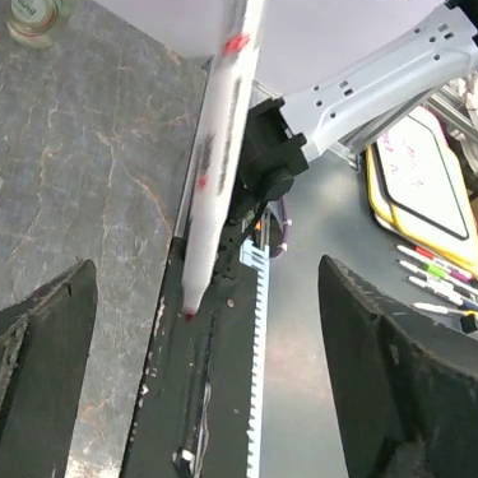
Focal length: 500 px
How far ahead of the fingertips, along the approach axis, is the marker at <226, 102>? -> 2.0 cm.
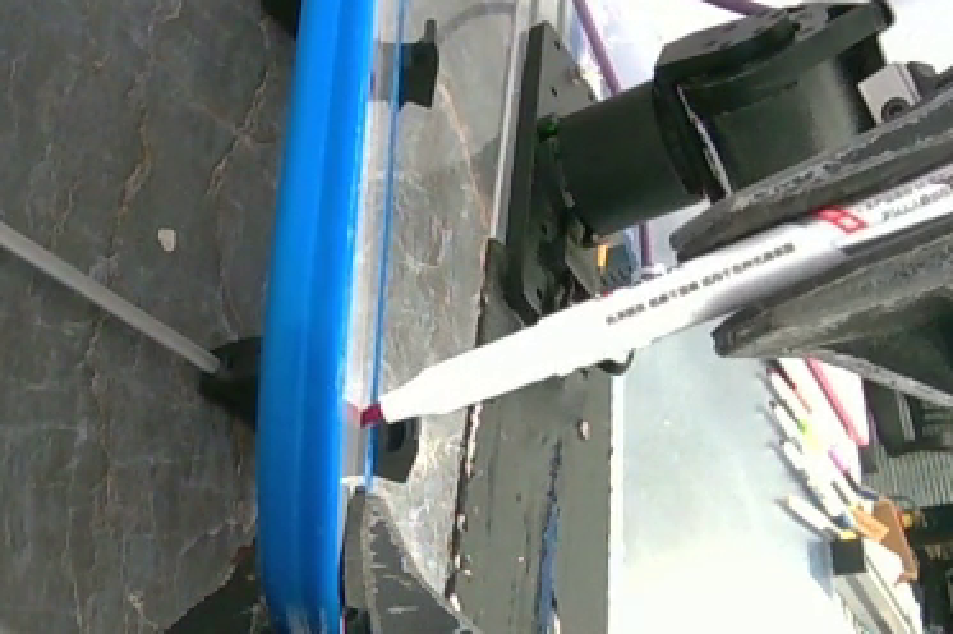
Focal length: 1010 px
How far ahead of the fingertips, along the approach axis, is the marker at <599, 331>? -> 3.2 cm.
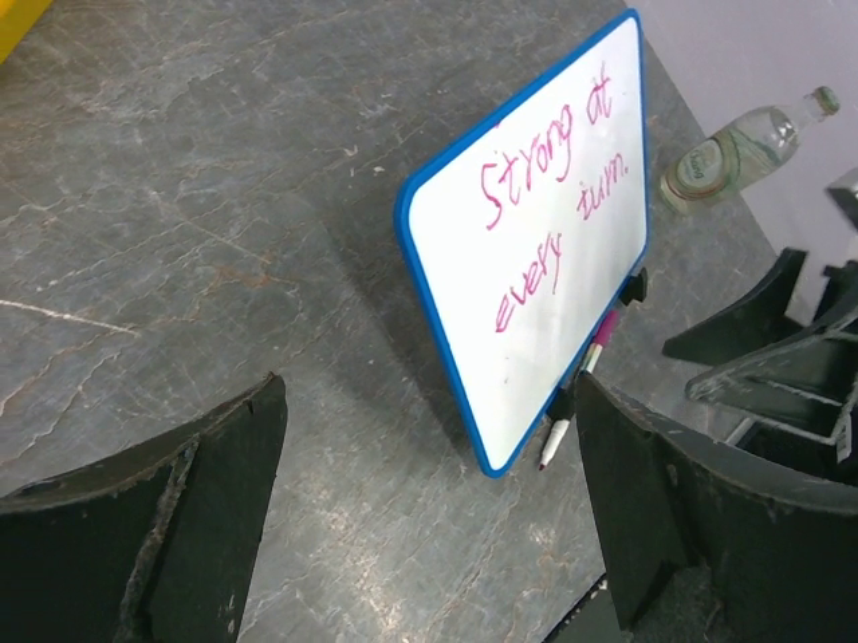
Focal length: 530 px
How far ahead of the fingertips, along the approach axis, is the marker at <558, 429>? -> 11.6 cm.
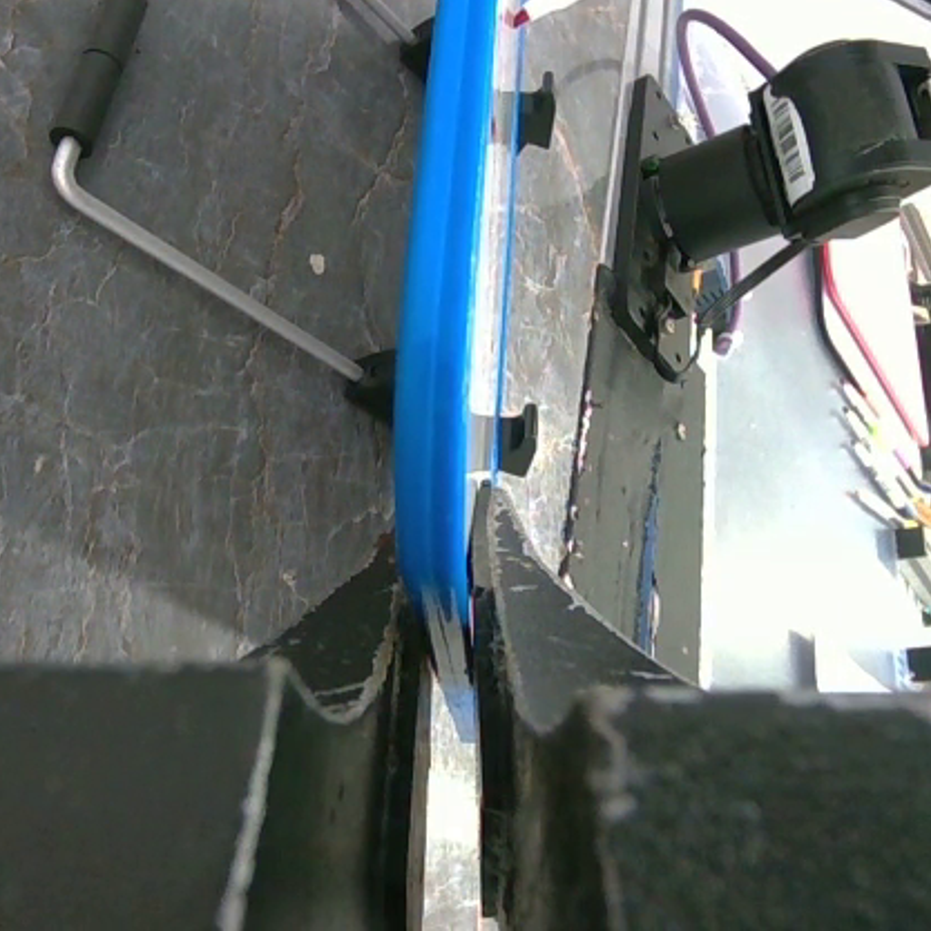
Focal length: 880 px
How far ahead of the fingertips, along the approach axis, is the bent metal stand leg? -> 13.3 cm.
